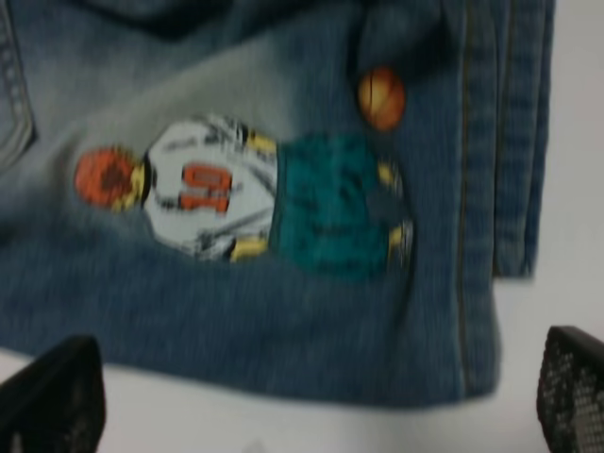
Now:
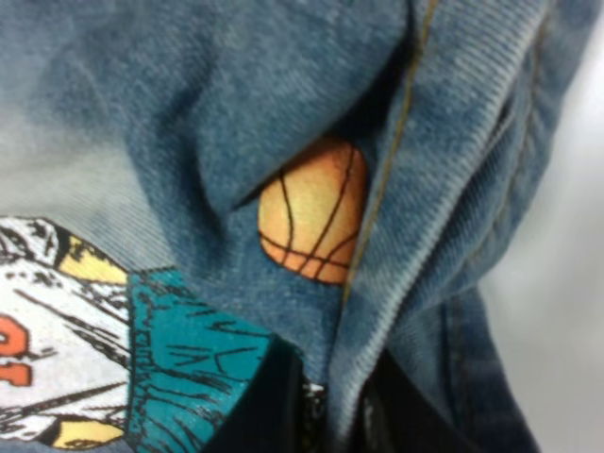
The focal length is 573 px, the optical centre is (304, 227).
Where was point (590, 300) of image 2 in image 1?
out of view
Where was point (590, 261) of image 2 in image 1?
out of view
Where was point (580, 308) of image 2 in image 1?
out of view
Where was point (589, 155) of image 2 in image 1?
out of view
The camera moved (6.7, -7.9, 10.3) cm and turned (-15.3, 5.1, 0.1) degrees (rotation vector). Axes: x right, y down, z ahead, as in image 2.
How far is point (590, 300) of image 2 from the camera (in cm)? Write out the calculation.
Match in image 1: out of view, so can't triangulate
Depth by eye: about 20.4 cm
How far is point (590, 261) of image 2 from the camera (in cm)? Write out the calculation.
Match in image 1: out of view, so can't triangulate
Depth by eye: about 19.9 cm
